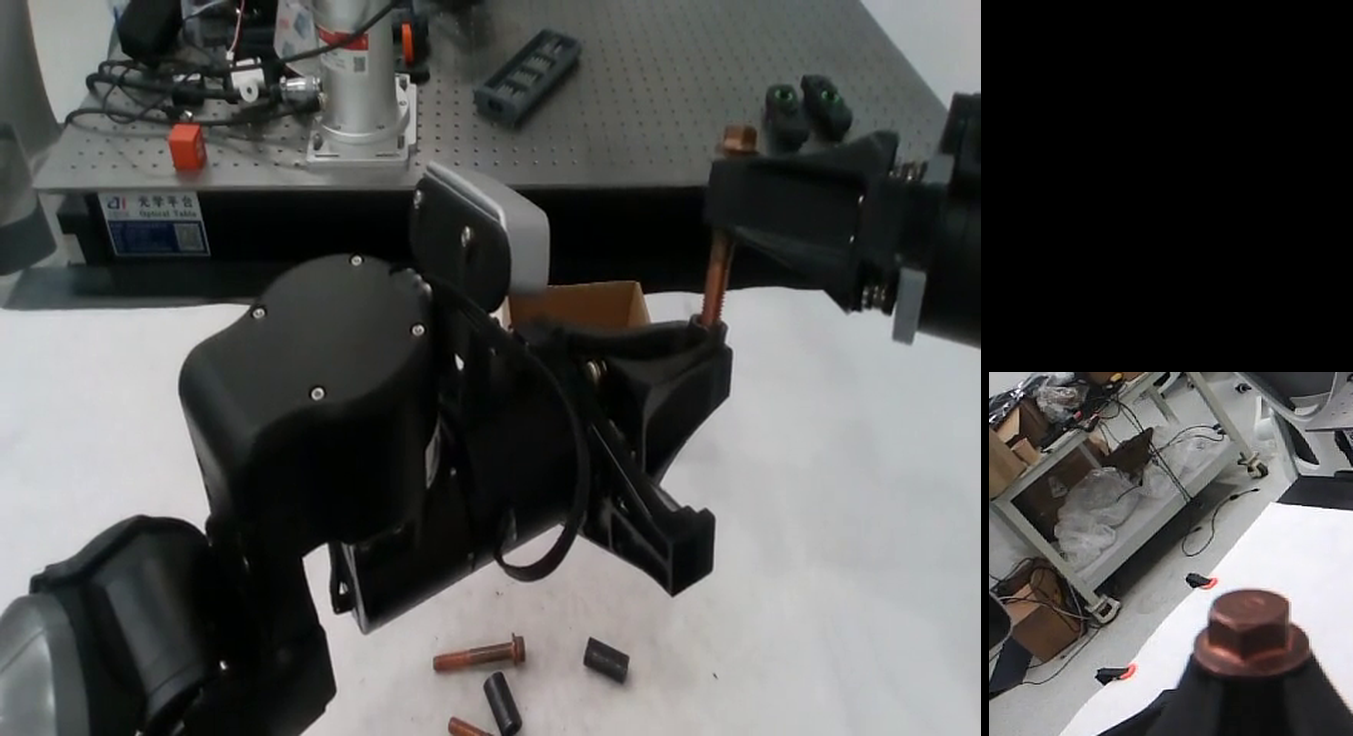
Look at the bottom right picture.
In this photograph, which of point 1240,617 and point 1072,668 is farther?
point 1072,668

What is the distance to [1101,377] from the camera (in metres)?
2.551

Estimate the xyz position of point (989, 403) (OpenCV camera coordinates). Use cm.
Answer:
(-75.8, -64.1, 268.7)

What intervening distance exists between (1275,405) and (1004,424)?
134.9cm

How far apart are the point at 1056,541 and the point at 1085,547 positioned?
20.8 cm

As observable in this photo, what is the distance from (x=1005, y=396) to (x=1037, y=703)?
1.248 meters

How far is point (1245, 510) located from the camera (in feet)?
8.018

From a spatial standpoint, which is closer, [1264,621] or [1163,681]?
[1264,621]

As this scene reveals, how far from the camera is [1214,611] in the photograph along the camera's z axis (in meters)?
0.107

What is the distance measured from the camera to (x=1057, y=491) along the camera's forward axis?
9.314ft

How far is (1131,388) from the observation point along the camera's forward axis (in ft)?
8.125

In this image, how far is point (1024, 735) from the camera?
219.1 cm

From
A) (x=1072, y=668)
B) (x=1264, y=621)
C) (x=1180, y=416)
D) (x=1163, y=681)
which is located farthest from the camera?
(x=1180, y=416)

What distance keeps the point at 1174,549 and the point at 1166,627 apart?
1759 millimetres

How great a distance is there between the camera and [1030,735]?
7.116 feet

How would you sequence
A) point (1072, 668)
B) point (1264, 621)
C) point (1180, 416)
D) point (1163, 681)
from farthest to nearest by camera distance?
point (1180, 416)
point (1072, 668)
point (1163, 681)
point (1264, 621)

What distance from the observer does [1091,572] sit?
8.071 ft

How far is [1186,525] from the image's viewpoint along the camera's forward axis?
8.728 ft

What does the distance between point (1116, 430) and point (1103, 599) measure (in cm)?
104.7

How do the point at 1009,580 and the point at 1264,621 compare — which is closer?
the point at 1264,621

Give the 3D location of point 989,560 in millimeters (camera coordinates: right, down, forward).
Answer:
(-767, 24, 2774)

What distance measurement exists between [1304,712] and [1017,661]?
266.2 cm

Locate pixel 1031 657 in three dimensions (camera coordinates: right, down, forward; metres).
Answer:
(-0.553, 0.410, 2.612)
